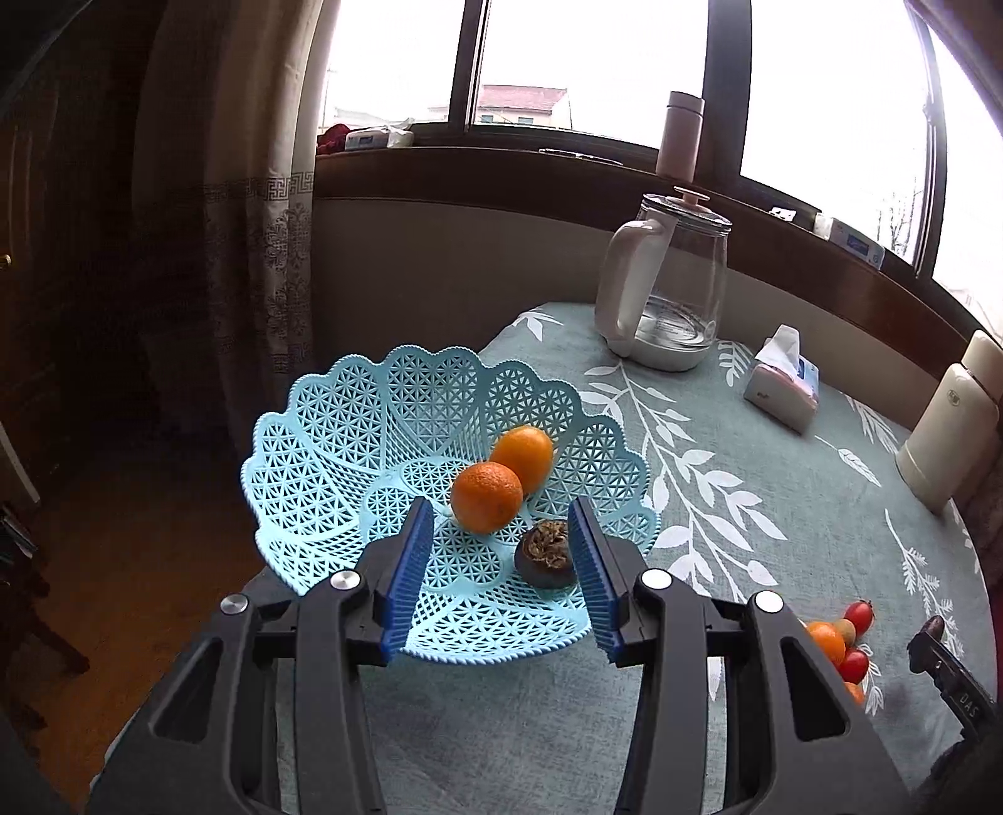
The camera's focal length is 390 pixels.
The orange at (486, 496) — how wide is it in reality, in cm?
4.0

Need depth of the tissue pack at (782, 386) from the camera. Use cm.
35.3

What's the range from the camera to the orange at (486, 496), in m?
0.198

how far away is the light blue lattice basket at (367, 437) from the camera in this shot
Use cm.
25.0

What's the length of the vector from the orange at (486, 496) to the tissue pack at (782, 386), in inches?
14.7

